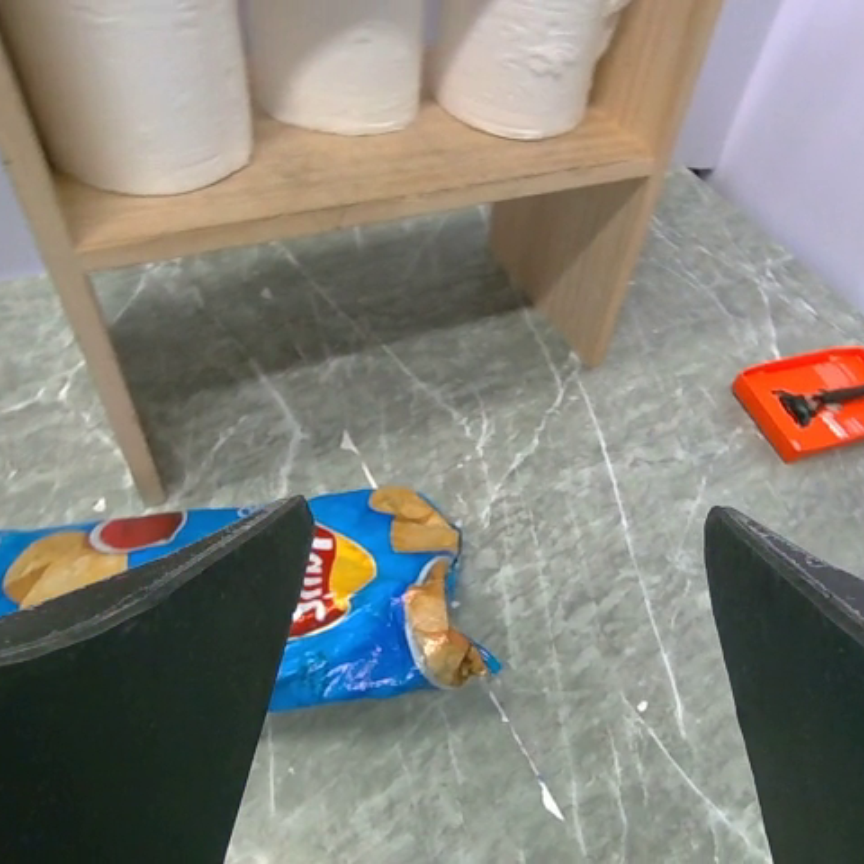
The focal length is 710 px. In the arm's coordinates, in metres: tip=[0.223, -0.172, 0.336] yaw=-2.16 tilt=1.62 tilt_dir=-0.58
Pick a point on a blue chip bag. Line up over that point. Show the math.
Blue chip bag: at (373, 634)
Spot straight below the gripper: (410, 859)
Offset right in the image ≈ -0.036 m
Offset up in the image ≈ 0.092 m
Image right, in the arm's axes = (cos(yaw), sin(yaw)) = (cos(-2.16), sin(-2.16)) = (-0.556, -0.831)
Image up, in the arm's axes = (-sin(yaw), cos(yaw)) = (0.831, -0.556)
Move = offset right * image right + offset up * image up = -0.036 * (-0.556, -0.831) + 0.092 * (0.831, -0.556) = (0.096, -0.021) m
Target = tip + move = (0.223, -0.172) + (0.096, -0.021) = (0.319, -0.193) m
Length of the move = sqrt(0.096^2 + (-0.021)^2) = 0.098 m
Lined up before moving (within 0.02 m)? 0.098 >= 0.02, so no
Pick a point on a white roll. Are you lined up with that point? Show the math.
White roll: at (337, 63)
Spot straight below the gripper: (410, 859)
Offset right in the image ≈ -0.108 m
Offset up in the image ≈ 0.357 m
Image right, in the arm's axes = (cos(yaw), sin(yaw)) = (cos(-2.16), sin(-2.16)) = (-0.556, -0.831)
Image up, in the arm's axes = (-sin(yaw), cos(yaw)) = (0.831, -0.556)
Move = offset right * image right + offset up * image up = -0.108 * (-0.556, -0.831) + 0.357 * (0.831, -0.556) = (0.357, -0.109) m
Target = tip + move = (0.223, -0.172) + (0.357, -0.109) = (0.580, -0.281) m
Length of the move = sqrt(0.357^2 + (-0.109)^2) = 0.373 m
Lined up (within 0.02 m)? 0.373 >= 0.02, so no
